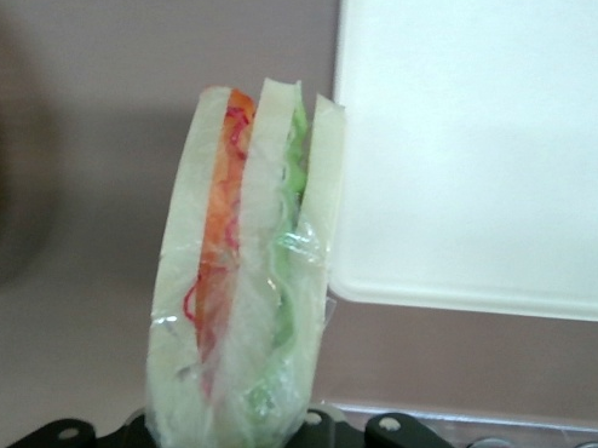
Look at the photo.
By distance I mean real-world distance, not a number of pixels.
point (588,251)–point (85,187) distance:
41.6cm
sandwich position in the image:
(248,281)
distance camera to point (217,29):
34.1cm
